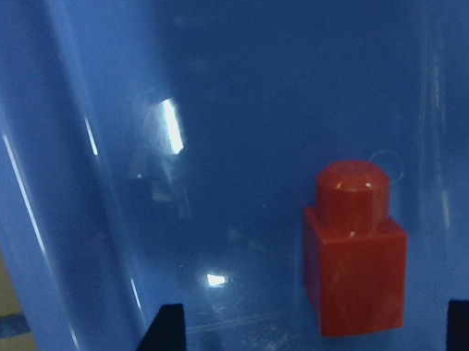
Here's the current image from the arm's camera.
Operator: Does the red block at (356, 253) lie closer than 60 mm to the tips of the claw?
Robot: yes
